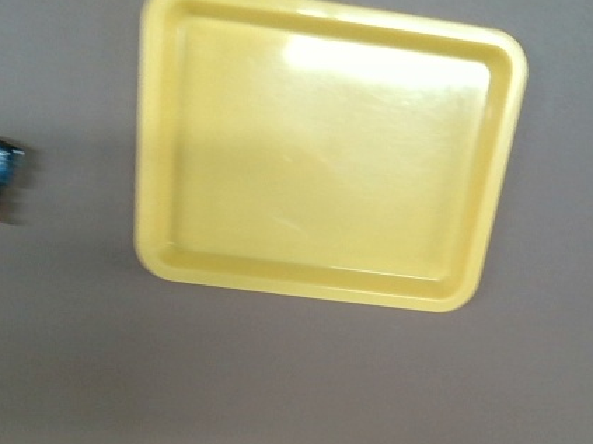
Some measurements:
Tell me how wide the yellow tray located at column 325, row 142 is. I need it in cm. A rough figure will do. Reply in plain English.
The real-world width of the yellow tray located at column 325, row 142 is close to 33 centimeters.
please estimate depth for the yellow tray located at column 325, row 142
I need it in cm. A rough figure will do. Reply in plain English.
The estimated depth of the yellow tray located at column 325, row 142 from the camera is 51 centimeters.
